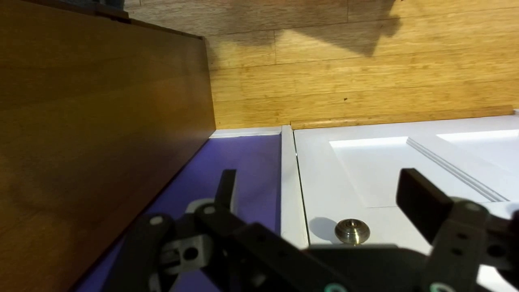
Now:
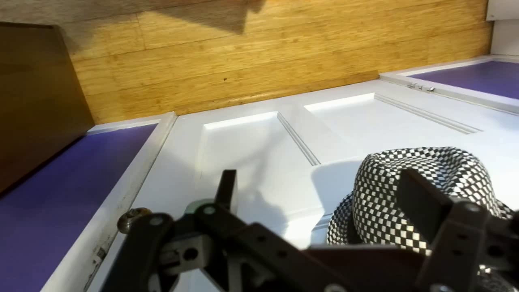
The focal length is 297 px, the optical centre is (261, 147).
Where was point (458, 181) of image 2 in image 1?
out of view
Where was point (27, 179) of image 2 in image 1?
[180, 172]
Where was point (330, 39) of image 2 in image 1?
[464, 68]
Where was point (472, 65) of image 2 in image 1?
out of view
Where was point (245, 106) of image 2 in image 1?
[363, 128]
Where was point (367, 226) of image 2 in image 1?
out of view
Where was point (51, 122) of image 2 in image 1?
[195, 122]
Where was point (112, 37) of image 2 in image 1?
[248, 51]
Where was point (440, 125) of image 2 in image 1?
out of view
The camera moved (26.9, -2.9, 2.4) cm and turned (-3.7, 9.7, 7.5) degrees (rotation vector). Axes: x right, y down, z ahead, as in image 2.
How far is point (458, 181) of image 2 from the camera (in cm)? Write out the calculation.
In image 1: out of view, so can't triangulate
Depth by eye ≈ 30.0 cm
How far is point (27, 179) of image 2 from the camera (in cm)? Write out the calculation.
In image 1: (180, 172)
Lens distortion: small
Corrected for the turn = (180, 172) rotated by (3.7, -9.7, -7.5) degrees = (126, 168)
Disparity in x = 126 - 27 = 99 px
Pixels from centre = 126 - 261 = -135 px
Depth = (focal length · move right - pixels from centre · move ahead) / disparity = (297 · 26.9 - (-135) · 2.4) / 99 = (7989.3 - (-324)) / 99 = 8313.3 / 99 = 84.0 cm
